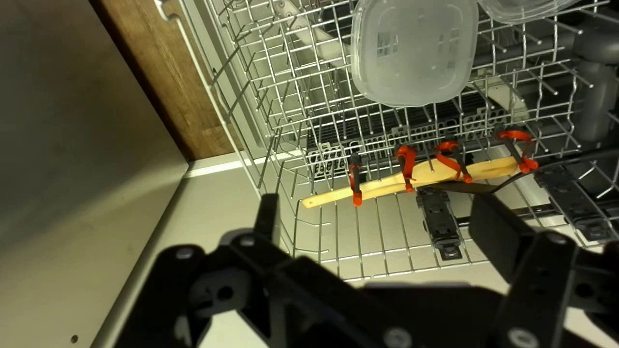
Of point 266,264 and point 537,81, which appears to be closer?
point 266,264

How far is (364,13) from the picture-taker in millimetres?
421

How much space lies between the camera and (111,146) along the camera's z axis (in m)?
0.953

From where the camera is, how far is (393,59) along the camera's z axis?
0.448m

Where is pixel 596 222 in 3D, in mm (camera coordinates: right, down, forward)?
(428, 72, 533)

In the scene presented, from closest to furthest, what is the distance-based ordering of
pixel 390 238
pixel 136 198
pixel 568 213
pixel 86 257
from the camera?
pixel 568 213 → pixel 390 238 → pixel 86 257 → pixel 136 198

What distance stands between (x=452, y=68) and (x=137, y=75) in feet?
3.609

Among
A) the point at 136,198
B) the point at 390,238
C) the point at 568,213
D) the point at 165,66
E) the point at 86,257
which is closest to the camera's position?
the point at 568,213

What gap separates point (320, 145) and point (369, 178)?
11.7 centimetres

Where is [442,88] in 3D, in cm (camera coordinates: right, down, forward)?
(16.8, -11.1, 45.7)

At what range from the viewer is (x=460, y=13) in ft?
1.359

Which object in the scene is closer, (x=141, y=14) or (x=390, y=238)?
(x=390, y=238)

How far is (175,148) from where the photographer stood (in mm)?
1249

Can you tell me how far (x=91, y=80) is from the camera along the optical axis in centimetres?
93.2

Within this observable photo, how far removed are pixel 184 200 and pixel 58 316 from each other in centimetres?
48.8

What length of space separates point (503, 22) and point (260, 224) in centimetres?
49.7

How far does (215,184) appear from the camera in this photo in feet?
3.813

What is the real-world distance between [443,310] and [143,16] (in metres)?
1.263

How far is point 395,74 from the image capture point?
1.502 feet

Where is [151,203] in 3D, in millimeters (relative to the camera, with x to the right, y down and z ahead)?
(-478, 86, 1058)

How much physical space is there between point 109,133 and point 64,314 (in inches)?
18.16

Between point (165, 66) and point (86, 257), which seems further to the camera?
point (165, 66)

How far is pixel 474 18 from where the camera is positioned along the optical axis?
0.419m
